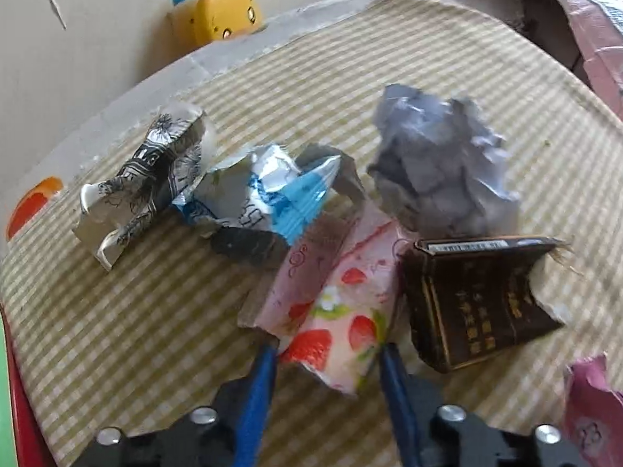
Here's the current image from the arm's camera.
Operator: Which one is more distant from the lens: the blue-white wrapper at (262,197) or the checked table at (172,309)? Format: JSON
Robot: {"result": "checked table"}
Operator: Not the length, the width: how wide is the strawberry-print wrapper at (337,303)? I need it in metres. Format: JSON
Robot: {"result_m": 0.029}
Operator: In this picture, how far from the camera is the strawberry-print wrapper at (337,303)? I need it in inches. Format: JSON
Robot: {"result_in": 4.5}
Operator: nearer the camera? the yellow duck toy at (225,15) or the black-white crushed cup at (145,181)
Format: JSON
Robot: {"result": "black-white crushed cup"}
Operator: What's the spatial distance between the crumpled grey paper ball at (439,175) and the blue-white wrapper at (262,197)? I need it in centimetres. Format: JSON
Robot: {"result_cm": 7.2}
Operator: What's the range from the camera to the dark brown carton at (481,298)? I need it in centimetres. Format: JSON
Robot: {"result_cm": 12.2}
